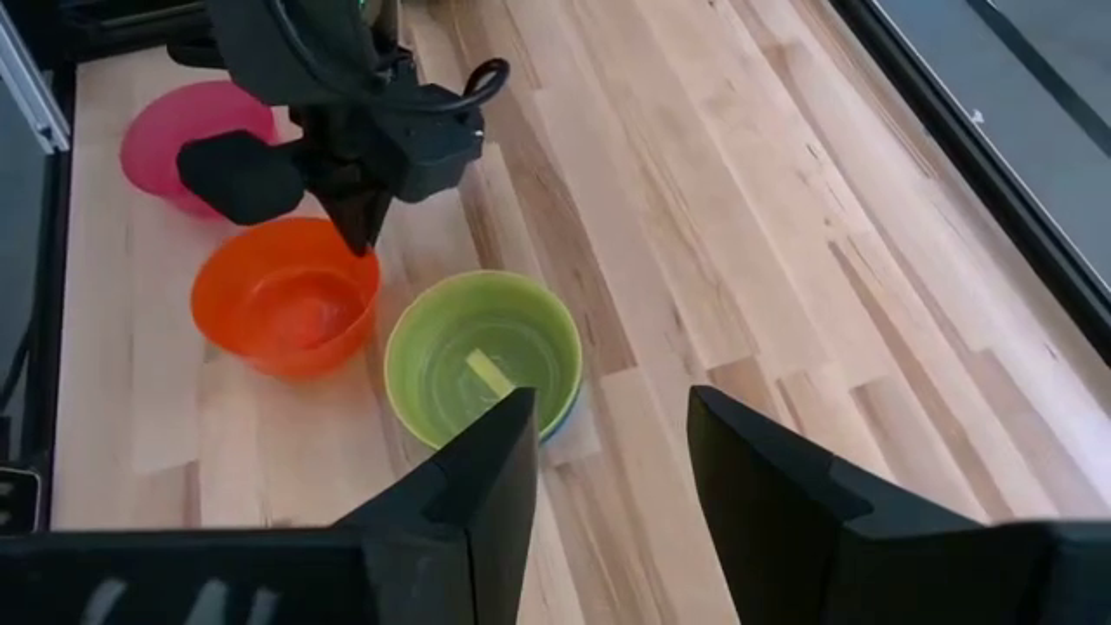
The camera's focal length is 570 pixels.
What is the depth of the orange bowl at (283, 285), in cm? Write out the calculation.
Physical size ≈ 12.1 cm
Edges: (220, 248), (363, 343)
Size in the image = √((363 − 220)² + (343 − 248)²) = 172 px
Distance from the camera = focal length × physical size ÷ size in the image = 570 × 12.1 ÷ 172 = 40.1 cm
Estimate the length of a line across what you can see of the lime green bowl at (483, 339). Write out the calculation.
Physical size ≈ 12.2 cm
Edges: (386, 366), (581, 347)
Size in the image = √((581 − 386)² + (366 − 347)²) = 196 px
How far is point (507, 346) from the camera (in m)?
0.396
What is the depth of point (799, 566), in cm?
6.6
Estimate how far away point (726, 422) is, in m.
0.087
